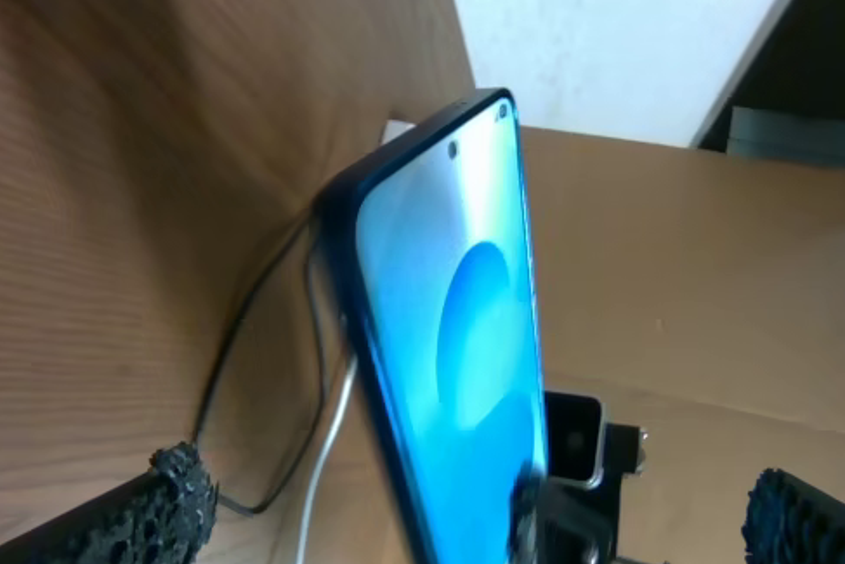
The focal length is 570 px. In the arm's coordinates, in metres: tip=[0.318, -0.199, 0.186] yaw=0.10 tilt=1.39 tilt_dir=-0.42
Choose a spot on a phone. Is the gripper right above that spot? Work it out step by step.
Phone: pixel (424, 212)
Going straight down, the gripper lands: left of the image
Gap right in the image ~ 0.041 m
Gap up in the image ~ 0.023 m
Image right, in the arm's axes = (cos(yaw), sin(yaw)) = (cos(0.10), sin(0.10)) = (0.995, 0.100)
Image up, in the arm's axes = (-sin(yaw), cos(yaw)) = (-0.100, 0.995)
Move = gap right * image right + gap up * image up = 0.041 * (0.995, 0.100) + 0.023 * (-0.100, 0.995) = (0.038, 0.027) m
Target = tip + move = (0.318, -0.199) + (0.038, 0.027) = (0.356, -0.172) m
Distance to move = sqrt(0.038**2 + 0.027**2) = 0.047 m
Lined up (within 0.02 m)? 0.047 >= 0.02, so no
